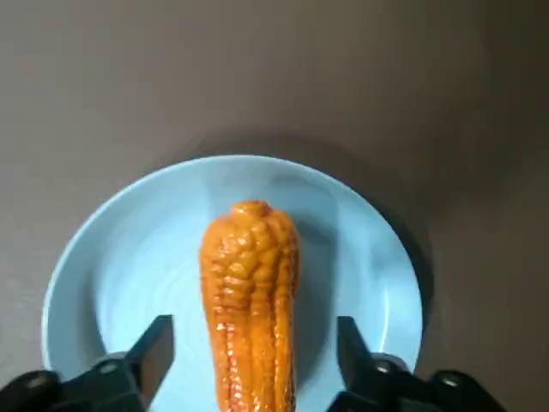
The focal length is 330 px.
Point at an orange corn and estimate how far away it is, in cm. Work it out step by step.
Location: (250, 246)
Endpoints: (203, 306), (292, 306)
Apparent span = 292 - 203 = 89 px
Real span ≈ 3.7 cm
Distance from the camera = focal length × real span / apparent span = 330 × 3.7 / 89 = 13.7 cm
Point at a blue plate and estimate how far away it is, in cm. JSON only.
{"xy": [126, 270], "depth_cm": 17.0}
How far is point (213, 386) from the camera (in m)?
0.19
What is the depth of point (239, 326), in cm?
13.6
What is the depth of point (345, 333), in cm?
12.8
